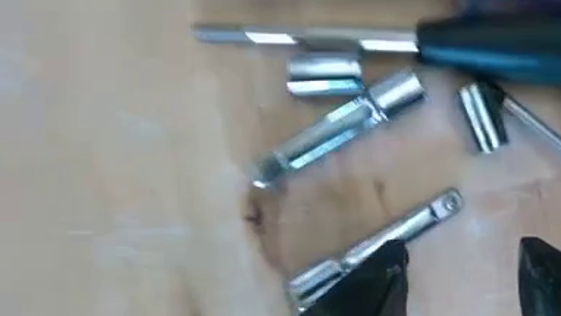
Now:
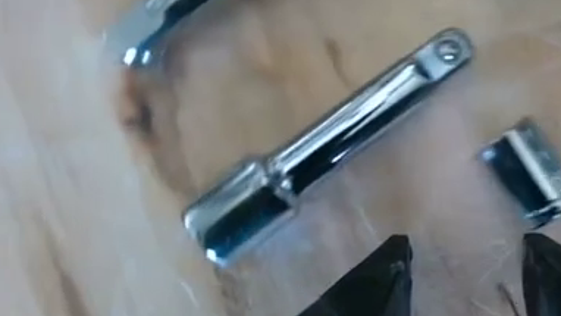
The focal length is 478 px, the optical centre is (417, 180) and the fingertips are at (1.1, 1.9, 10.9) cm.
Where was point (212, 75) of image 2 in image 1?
[303, 195]
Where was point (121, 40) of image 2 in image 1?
[252, 168]
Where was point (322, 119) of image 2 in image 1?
[371, 235]
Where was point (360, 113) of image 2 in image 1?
[394, 235]
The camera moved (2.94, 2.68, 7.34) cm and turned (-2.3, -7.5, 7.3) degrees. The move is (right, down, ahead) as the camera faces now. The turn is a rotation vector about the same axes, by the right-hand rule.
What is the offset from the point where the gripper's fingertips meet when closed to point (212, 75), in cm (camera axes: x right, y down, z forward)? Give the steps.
Match in image 1: (303, 195)
Lens distortion: small
Without the rotation = (303, 195) rotated by (2.3, 7.5, -7.3) degrees = (369, 186)
Parallax in x = 369 − 212 = 157 px
Pixels from centre = 369 − 417 = -48 px
Depth = (focal length × move right − pixels from centre × move ahead) / parallax = (478 × 2.94 − (-48) × 7.34) / 157 = (1405.32 − (-352.32)) / 157 = 1757.64 / 157 = 11.2 cm
Right of the camera = (x − centre x) × depth / focal length = (212 − 417) × 11.2 / 478 = -4.8 cm
Down from the camera = (y − centre y) × depth / focal length = (75 − 180) × 11.2 / 478 = -2.5 cm
From the fingertips = (right, down, depth) − fingertips = (-4.8, -2.5, 11.2) − (1.1, 1.9, 10.9) = (-5.9, -4.4, 0.3) cm
If I closed now, would that point be between the fingertips? no
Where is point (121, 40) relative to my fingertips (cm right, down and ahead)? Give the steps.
Match in image 1: (252, 168)
Lens distortion: small
Without the rotation = (252, 168) rotated by (2.3, 7.5, -7.3) degrees = (318, 166)
Parallax in x = 318 − 121 = 197 px
Pixels from centre = 318 − 417 = -99 px
Depth = (focal length × move right − pixels from centre × move ahead) / parallax = (478 × 2.94 − (-99) × 7.34) / 197 = (1405.32 − (-726.66)) / 197 = 2131.98 / 197 = 10.8 cm
Right of the camera = (x − centre x) × depth / focal length = (121 − 417) × 10.8 / 478 = -6.7 cm
Down from the camera = (y − centre y) × depth / focal length = (40 − 180) × 10.8 / 478 = -3.2 cm
From the fingertips = (right, down, depth) − fingertips = (-6.7, -3.2, 10.8) − (1.1, 1.9, 10.9) = (-7.8, -5.1, -0.1) cm
If I closed now, would that point be between the fingertips? no
